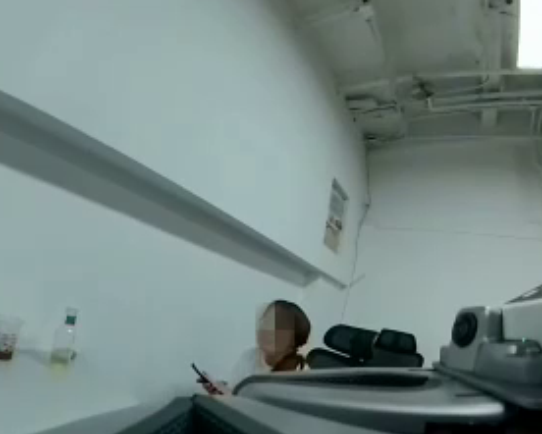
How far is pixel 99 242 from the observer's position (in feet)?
3.076

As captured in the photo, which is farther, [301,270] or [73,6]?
[301,270]

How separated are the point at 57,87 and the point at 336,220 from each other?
2318 mm

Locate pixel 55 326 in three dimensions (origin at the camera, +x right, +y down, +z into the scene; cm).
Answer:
(-70.4, 36.5, 77.4)

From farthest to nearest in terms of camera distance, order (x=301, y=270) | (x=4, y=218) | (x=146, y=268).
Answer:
(x=301, y=270)
(x=146, y=268)
(x=4, y=218)

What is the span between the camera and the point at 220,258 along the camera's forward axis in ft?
4.999

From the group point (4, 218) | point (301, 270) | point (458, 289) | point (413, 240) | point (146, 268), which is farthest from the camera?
point (413, 240)

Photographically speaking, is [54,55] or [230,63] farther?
[230,63]

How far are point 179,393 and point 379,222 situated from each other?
2.635m

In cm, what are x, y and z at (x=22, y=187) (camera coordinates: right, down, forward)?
(-74.5, -11.3, 70.8)

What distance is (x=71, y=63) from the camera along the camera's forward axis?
0.721 meters

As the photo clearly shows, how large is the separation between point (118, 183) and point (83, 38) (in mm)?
523

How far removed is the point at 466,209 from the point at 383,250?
36.01 inches

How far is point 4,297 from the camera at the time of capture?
2.093 feet

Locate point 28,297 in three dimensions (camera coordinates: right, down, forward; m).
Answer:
(-0.746, 0.244, 0.703)

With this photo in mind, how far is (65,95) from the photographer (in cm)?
71.0

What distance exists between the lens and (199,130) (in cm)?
119.9

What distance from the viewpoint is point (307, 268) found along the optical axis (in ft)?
7.593

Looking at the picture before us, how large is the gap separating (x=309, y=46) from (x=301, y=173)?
1.055m

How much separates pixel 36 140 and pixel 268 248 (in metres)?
1.440

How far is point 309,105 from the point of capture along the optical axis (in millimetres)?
2161

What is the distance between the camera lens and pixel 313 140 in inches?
86.61

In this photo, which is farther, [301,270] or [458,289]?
[458,289]
